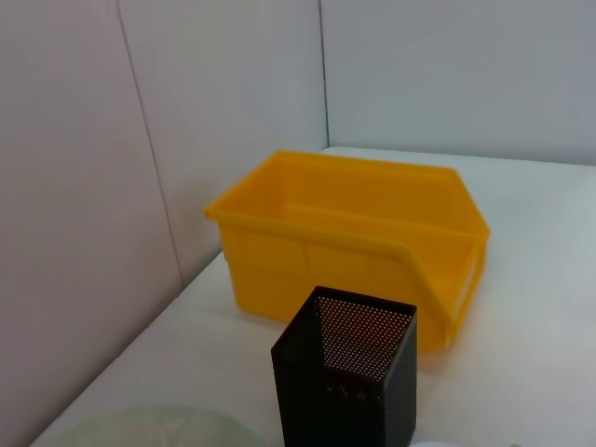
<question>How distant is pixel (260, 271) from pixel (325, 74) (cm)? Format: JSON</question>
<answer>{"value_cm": 44.9}</answer>
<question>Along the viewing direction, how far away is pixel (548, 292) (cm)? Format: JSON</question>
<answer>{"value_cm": 53.9}</answer>
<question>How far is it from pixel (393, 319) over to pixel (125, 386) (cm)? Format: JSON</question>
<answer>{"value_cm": 24.5}</answer>
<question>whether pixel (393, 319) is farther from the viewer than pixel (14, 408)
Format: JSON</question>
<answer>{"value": false}</answer>
